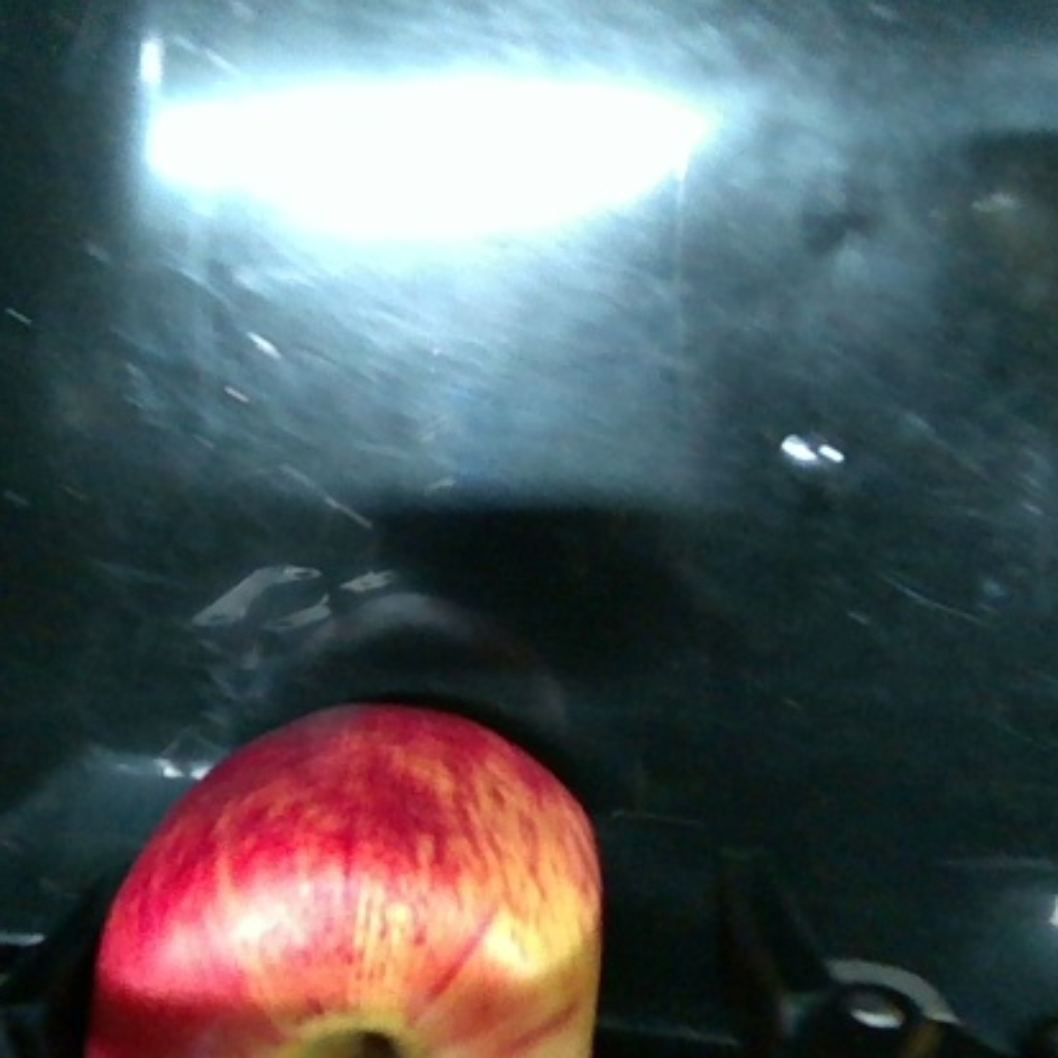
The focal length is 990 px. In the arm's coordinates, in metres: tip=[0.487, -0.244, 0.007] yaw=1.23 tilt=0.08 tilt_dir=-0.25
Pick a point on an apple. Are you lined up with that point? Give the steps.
Apple: pixel (353, 923)
Spot straight below the gripper: (444, 881)
Error right in the picture ≈ -0.007 m
Error up in the picture ≈ 0.021 m (as if seen from straight overhead; perspective puts the point's pixel below the landing spot)
Picture right, in the arm's axes = (cos(yaw), sin(yaw)) = (cos(1.23), sin(1.23)) = (0.334, 0.942)
Picture up, in the arm's axes = (-sin(yaw), cos(yaw)) = (-0.942, 0.334)
Move = error right × picture right + error up × picture up = -0.007 × (0.334, 0.942) + 0.021 × (-0.942, 0.334) = (-0.022, 0.000) m
Target = tip + move = (0.487, -0.244) + (-0.022, 0.000) = (0.465, -0.244) m
Length of the move = √((-0.022)² + 0.000²) = 0.022 m
Lined up (within 0.02 m)? 0.022 ≥ 0.02, so no
